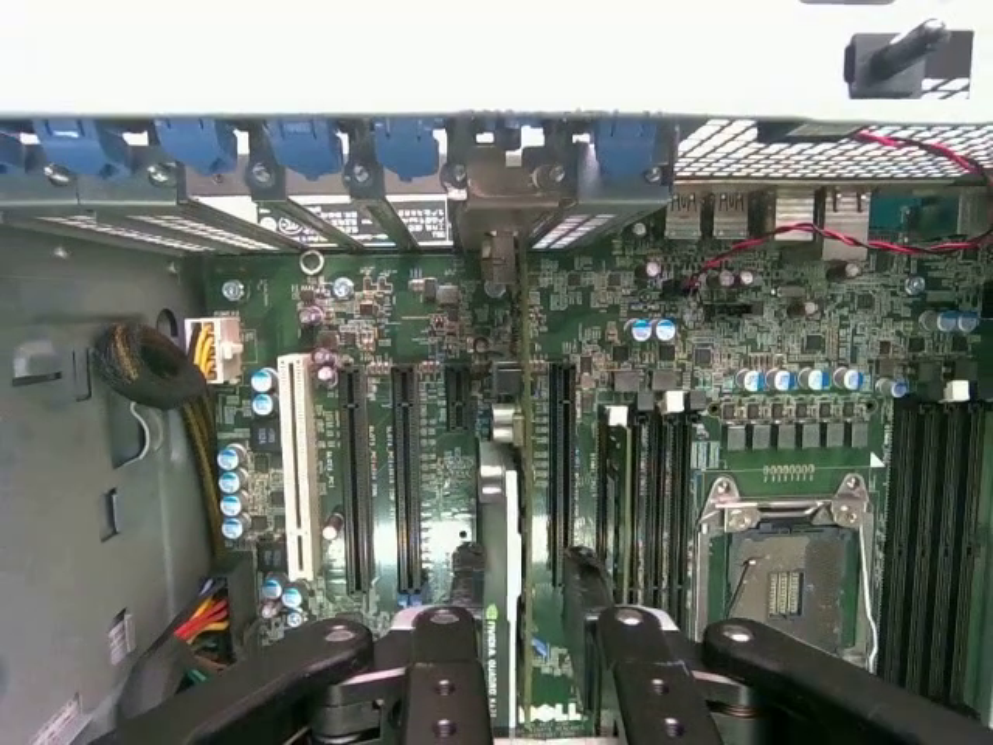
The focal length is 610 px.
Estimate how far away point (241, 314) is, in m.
0.234
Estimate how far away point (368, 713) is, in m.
0.092
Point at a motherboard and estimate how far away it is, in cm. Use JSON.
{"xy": [436, 427], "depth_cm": 24.2}
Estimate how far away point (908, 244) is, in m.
0.243
